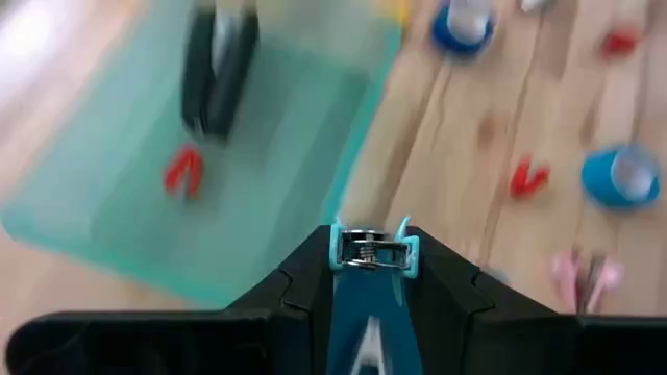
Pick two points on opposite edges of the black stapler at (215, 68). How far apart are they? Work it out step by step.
Physical size ~ 4.9 cm
Opposite edges: (185, 62), (245, 75)
Apparent size = sqrt((245 - 185)**2 + (75 - 62)**2) = 61 px
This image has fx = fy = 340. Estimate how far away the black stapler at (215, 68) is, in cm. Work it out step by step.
Distance from the camera = focal length * physical size / apparent size = 340 * 4.9 / 61 = 27.3 cm
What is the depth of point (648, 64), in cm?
40.3
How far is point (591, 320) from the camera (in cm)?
3.7
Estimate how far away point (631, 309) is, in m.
0.309
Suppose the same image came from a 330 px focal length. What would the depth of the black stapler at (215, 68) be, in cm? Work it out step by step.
Distance from the camera = focal length * physical size / apparent size = 330 * 4.9 / 61 = 26.5 cm
